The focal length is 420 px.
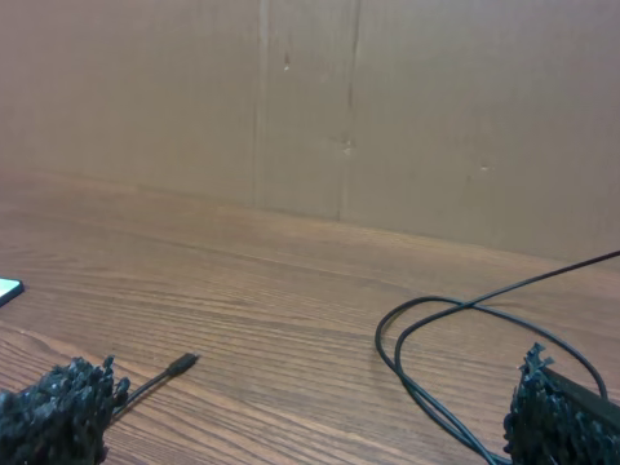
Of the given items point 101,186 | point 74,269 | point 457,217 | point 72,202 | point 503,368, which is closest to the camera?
point 503,368

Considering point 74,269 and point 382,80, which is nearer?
point 74,269

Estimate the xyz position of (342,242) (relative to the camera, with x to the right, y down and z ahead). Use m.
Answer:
(0.047, 0.014, 0.600)

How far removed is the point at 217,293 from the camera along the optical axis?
465 mm

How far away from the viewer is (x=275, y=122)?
64.9 centimetres

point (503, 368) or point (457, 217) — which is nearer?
point (503, 368)

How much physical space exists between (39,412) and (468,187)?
0.588 meters

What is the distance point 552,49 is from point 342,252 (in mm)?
359

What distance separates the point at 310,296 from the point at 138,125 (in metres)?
0.476

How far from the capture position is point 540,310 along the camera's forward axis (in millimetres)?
459

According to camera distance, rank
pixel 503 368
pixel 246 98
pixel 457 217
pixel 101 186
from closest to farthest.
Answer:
pixel 503 368, pixel 457 217, pixel 246 98, pixel 101 186

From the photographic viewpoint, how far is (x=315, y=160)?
0.648m

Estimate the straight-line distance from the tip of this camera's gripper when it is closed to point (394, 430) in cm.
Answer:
25.0

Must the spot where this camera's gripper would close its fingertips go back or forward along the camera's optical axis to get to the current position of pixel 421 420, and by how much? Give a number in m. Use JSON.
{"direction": "forward", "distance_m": 0.224}

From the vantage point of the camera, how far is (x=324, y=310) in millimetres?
444

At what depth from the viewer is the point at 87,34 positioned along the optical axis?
2.315 feet

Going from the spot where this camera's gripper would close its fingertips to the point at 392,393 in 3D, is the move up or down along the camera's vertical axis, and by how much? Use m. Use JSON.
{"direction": "down", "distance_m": 0.098}

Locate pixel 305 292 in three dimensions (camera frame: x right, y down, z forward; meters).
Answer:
(-0.005, 0.068, 0.475)

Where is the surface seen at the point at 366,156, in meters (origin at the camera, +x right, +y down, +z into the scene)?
(0.083, -0.112, 0.620)

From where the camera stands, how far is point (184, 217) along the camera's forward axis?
0.656 metres

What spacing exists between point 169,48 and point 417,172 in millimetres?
435

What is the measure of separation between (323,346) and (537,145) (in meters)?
0.388

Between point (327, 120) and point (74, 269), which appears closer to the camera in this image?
point (74, 269)

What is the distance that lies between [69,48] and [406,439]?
801 mm

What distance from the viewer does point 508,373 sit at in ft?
1.204

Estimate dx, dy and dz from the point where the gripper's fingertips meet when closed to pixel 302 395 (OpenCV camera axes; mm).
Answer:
(-7, 97, 242)

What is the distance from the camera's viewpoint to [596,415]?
2.70 inches
